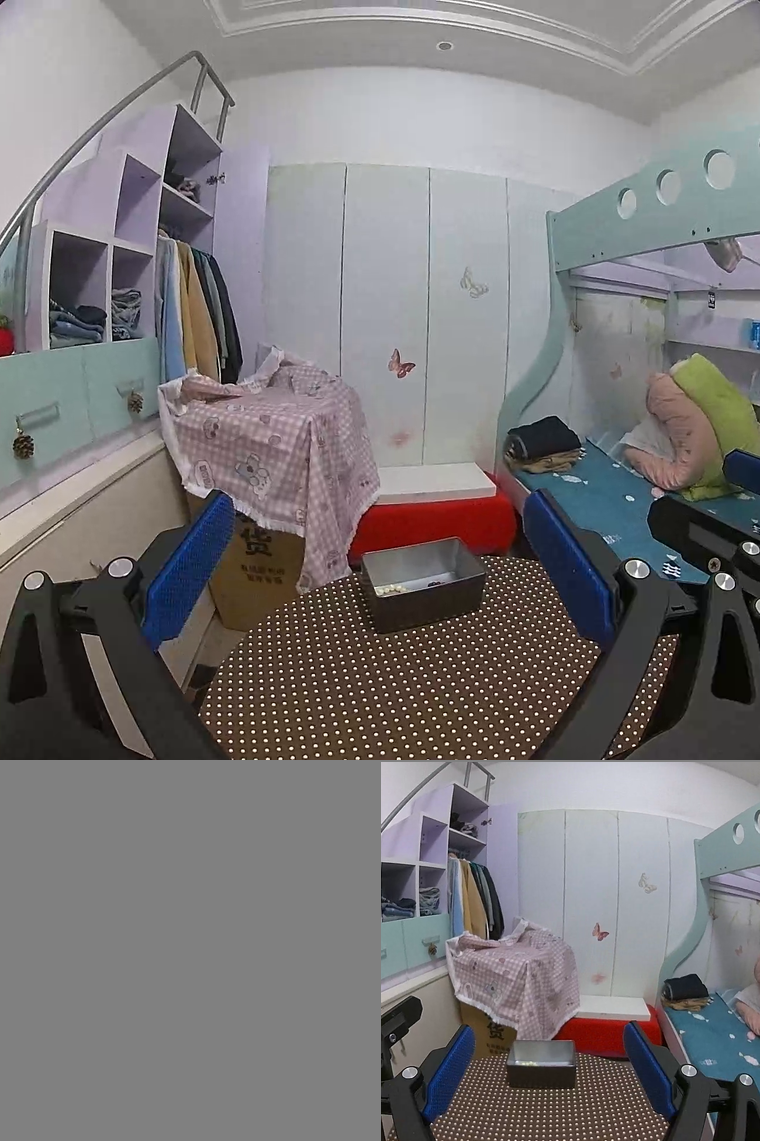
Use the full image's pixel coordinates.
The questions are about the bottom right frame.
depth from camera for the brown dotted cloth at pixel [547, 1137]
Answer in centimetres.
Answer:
Close to 27.7 centimetres.
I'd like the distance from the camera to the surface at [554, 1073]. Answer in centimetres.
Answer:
It's roughly 39.3 centimetres from the lens.
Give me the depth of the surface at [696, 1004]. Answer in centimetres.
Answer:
133.1 centimetres, roughly.
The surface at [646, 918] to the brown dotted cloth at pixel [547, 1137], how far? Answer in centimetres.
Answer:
Around 154.6 centimetres.
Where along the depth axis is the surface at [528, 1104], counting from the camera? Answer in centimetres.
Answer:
About 35.3 centimetres from the camera.
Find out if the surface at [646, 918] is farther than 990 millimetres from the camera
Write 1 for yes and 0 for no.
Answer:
1
